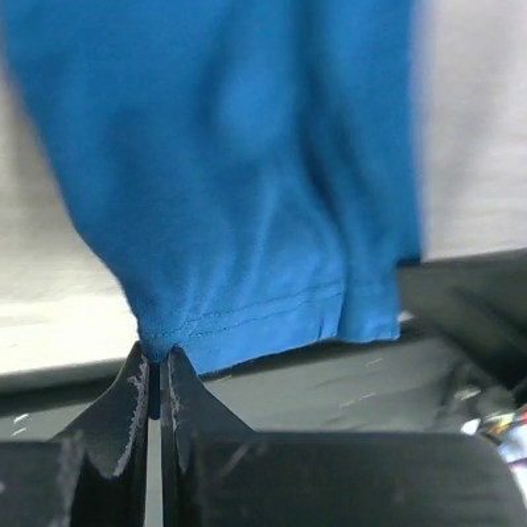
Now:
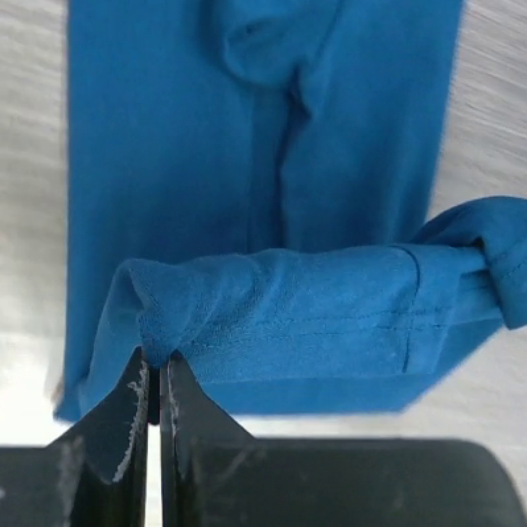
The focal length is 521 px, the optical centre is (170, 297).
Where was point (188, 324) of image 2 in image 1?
moved
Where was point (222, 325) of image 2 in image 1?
moved
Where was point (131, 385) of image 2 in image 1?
on the gripper
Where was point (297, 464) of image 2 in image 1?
on the gripper
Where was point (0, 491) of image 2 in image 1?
on the gripper
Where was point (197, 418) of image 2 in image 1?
on the gripper
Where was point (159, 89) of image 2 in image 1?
out of view
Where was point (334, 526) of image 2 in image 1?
on the gripper
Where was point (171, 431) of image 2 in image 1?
on the gripper
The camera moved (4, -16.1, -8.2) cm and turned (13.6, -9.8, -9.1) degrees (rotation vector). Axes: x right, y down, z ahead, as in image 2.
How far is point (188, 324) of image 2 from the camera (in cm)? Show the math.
In image 1: it moved, so can't triangulate
Depth by eye ≈ 15.0 cm
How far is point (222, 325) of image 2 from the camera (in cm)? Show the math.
In image 1: it moved, so can't triangulate
Depth by eye ≈ 15.7 cm
